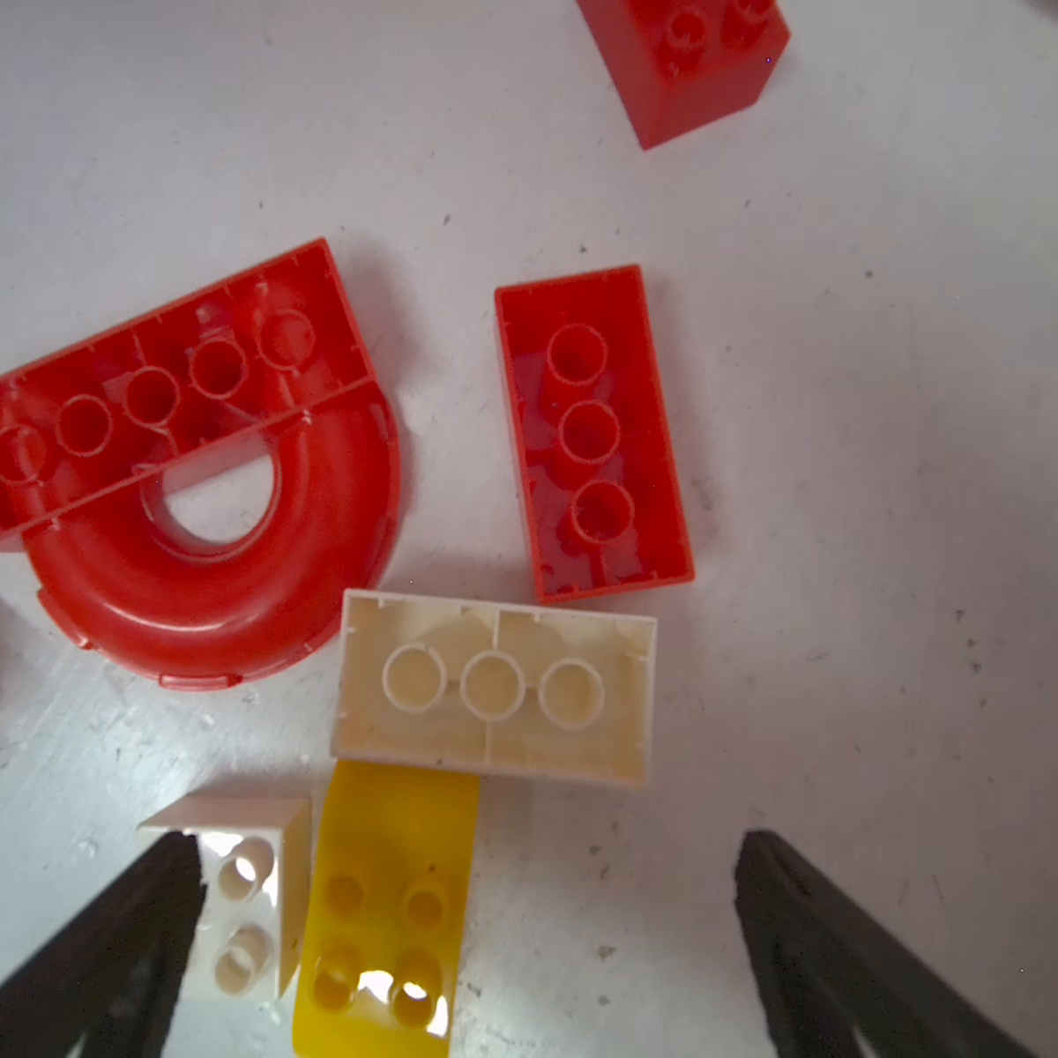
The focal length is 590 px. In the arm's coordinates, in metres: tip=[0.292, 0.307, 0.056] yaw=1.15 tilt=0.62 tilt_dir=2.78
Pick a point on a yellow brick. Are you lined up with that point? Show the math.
Yellow brick: at (397, 835)
Where the gripper would land, going straight down: (473, 809)
Gap right in the image ≈ -0.015 m
Gap up in the image ≈ -0.005 m
Image right, in the arm's axes = (cos(yaw), sin(yaw)) = (cos(1.15), sin(1.15)) = (0.408, 0.913)
Image up, in the arm's axes = (-sin(yaw), cos(yaw)) = (-0.913, 0.408)
Move = gap right × image right + gap up × image up = -0.015 × (0.408, 0.913) + (-0.005) × (-0.913, 0.408) = (-0.002, -0.016) m
New position = tip + move = (0.292, 0.307) + (-0.002, -0.016) = (0.290, 0.291) m
Length of the move = √((-0.002)² + (-0.016)²) = 0.016 m
Lined up (within 0.02 m)? 0.016 < 0.02, so yes
